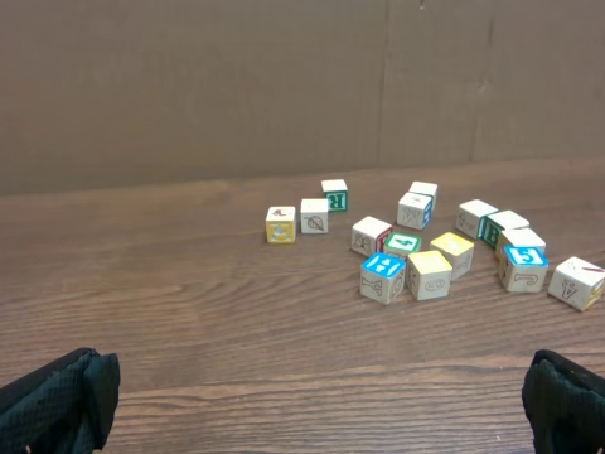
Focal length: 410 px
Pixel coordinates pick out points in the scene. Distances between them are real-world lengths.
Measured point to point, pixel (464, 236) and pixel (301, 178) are 25.7 centimetres apart.
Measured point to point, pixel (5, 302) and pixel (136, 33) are 36.6 centimetres apart.
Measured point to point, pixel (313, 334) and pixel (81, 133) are 48.9 centimetres apart.
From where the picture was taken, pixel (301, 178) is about 61.7 centimetres away.
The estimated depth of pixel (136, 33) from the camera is 54.0 centimetres.
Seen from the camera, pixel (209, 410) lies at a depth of 27.7 centimetres.
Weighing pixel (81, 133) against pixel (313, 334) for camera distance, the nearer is pixel (313, 334).
